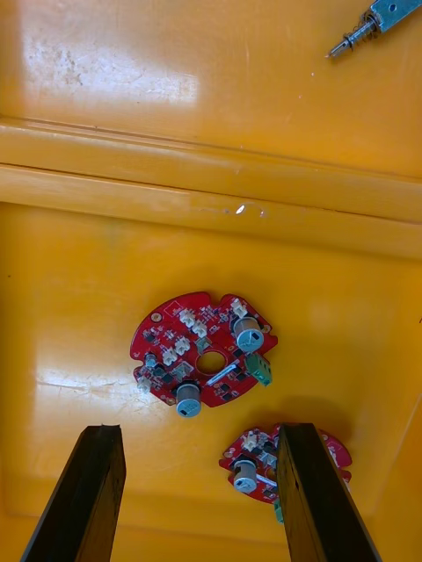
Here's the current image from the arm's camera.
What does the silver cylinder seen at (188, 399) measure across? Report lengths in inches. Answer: I'd say 0.6 inches.
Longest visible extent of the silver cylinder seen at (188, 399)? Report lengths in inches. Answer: Maybe 0.8 inches.
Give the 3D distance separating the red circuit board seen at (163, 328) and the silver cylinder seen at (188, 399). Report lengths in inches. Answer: My estimate is 1.9 inches.
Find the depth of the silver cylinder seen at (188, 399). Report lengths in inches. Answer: Approximately 8.7 inches.
